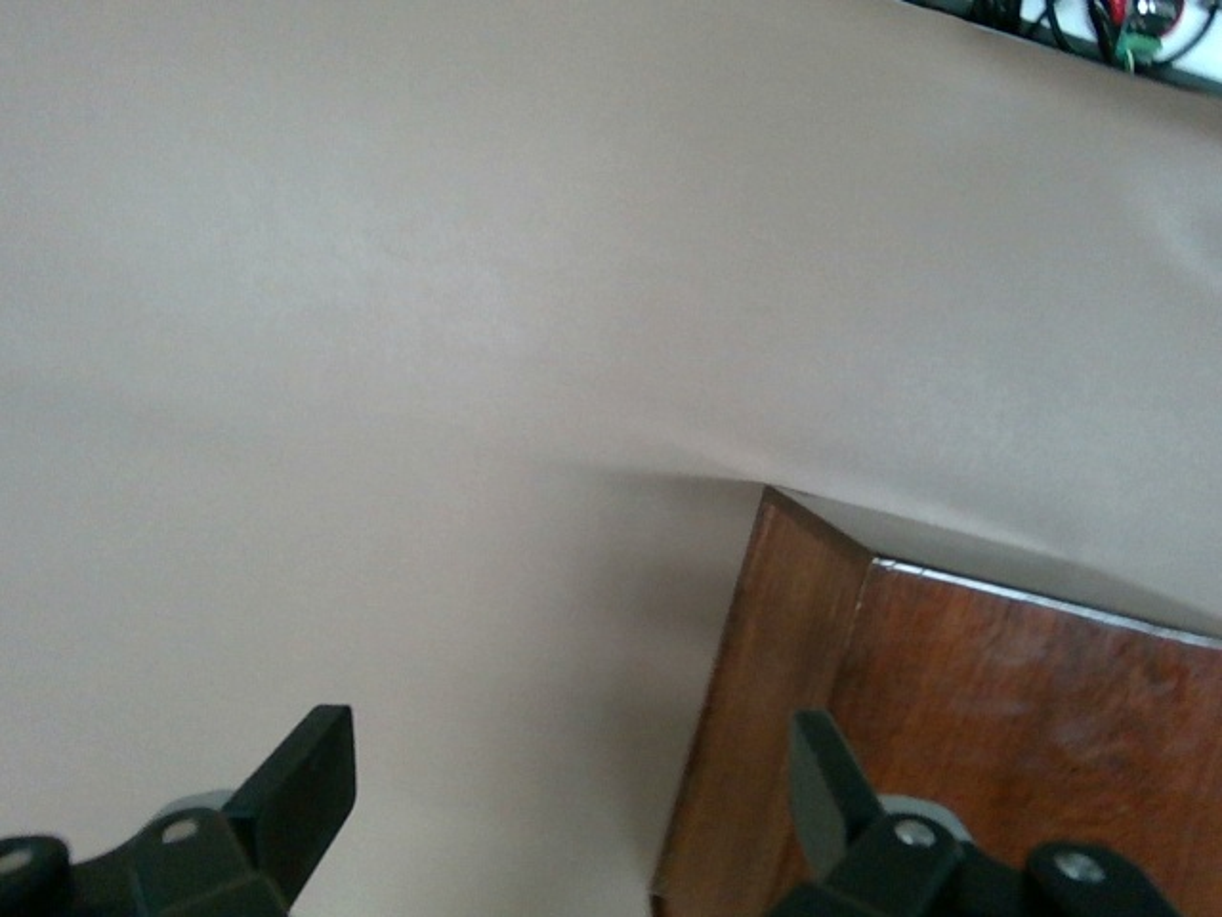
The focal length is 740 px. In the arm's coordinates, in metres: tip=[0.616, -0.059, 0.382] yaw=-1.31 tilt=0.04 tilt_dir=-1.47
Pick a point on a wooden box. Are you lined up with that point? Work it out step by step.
Wooden box: pixel (955, 725)
Where the gripper would land: (581, 501)
Gap right in the image ≈ 0.181 m
Gap up in the image ≈ -0.085 m
Image right, in the arm's axes = (cos(yaw), sin(yaw)) = (cos(-1.31), sin(-1.31)) = (0.258, -0.966)
Image up, in the arm's axes = (-sin(yaw), cos(yaw)) = (0.966, 0.258)
Move = gap right * image right + gap up * image up = 0.181 * (0.258, -0.966) + (-0.085) * (0.966, 0.258) = (-0.035, -0.197) m
Target = tip + move = (0.616, -0.059) + (-0.035, -0.197) = (0.581, -0.256) m
Distance to move = sqrt((-0.035)^2 + (-0.197)^2) = 0.200 m
Lined up (within 0.02 m)? 0.200 >= 0.02, so no
